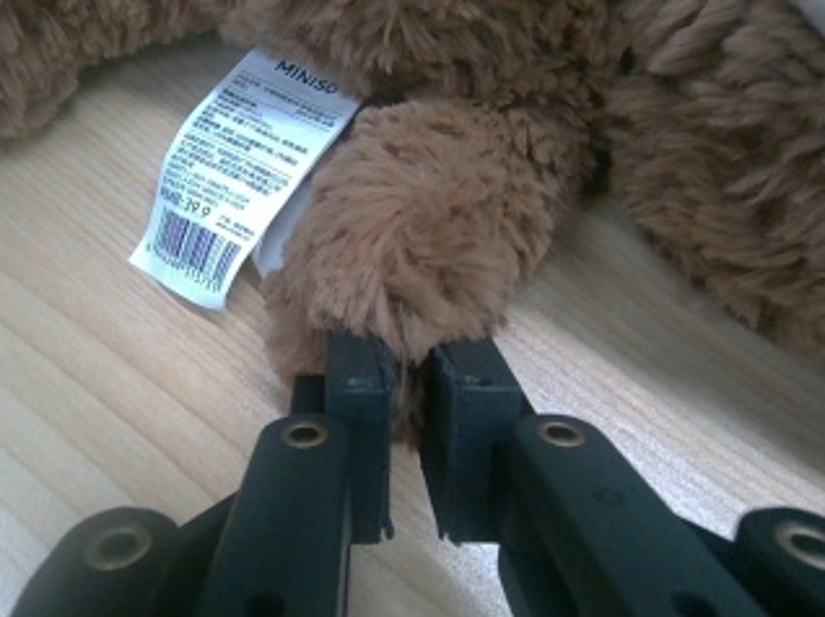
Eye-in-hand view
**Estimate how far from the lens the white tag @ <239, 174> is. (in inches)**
6

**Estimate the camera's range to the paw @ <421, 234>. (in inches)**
4

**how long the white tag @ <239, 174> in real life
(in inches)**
3

